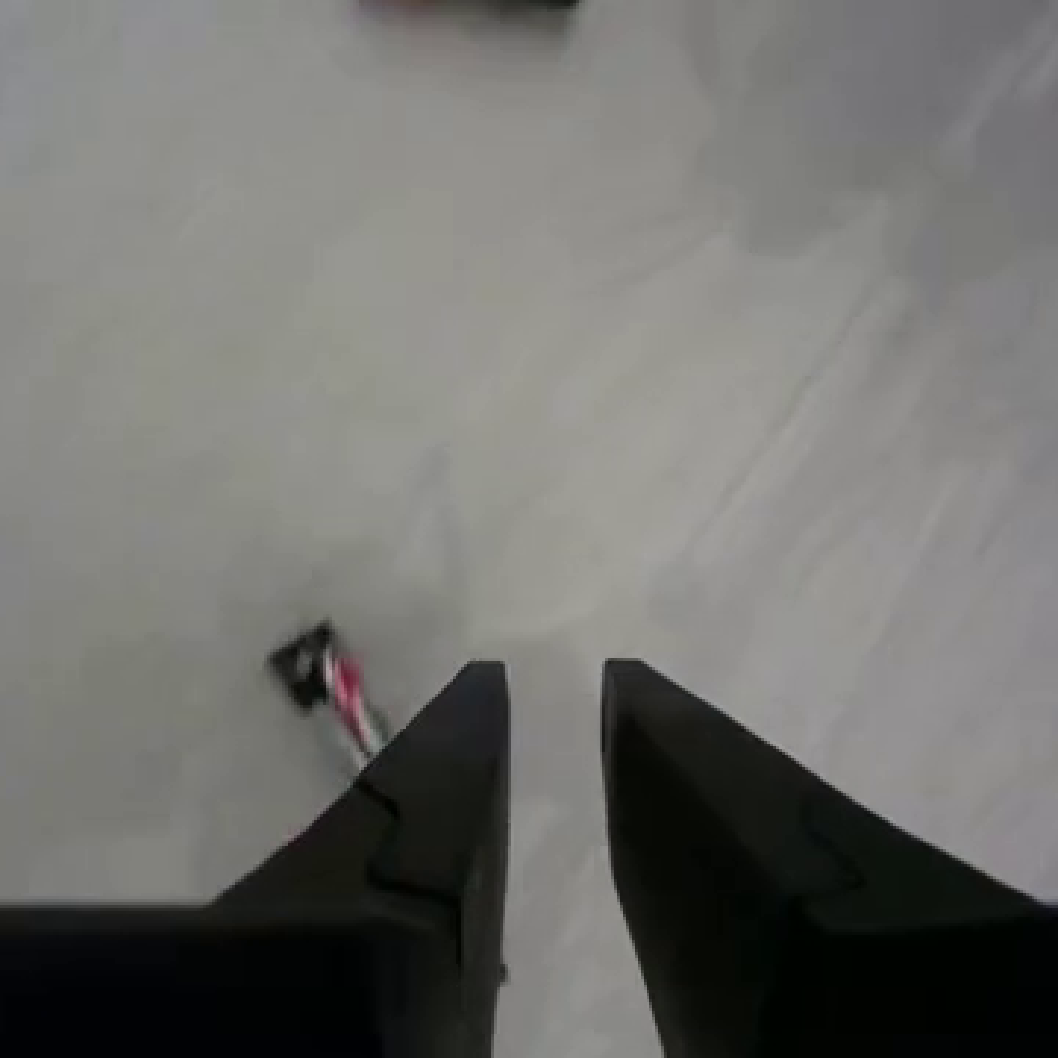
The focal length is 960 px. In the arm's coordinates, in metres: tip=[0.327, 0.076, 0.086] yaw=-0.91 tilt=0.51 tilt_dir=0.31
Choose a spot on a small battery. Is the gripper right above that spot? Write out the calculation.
Small battery: pixel (333, 683)
Going straight down, the gripper lands at: (433, 685)
Error right in the picture ≈ -0.020 m
Error up in the picture ≈ 0.000 m
Picture right, in the arm's axes = (cos(yaw), sin(yaw)) = (cos(-0.91), sin(-0.91)) = (0.614, -0.790)
Picture up, in the arm's axes = (-sin(yaw), cos(yaw)) = (0.790, 0.614)
Move = error right · picture right + error up · picture up = -0.020 · (0.614, -0.790) + 0.000 · (0.790, 0.614) = (-0.012, 0.016) m
Goal = tip + move = (0.327, 0.076) + (-0.012, 0.016) = (0.315, 0.092) m
Length of the move = √((-0.012)² + 0.016²) = 0.02000 m
Lined up (within 0.02 m)? 0.02000 ≥ 0.02, so no
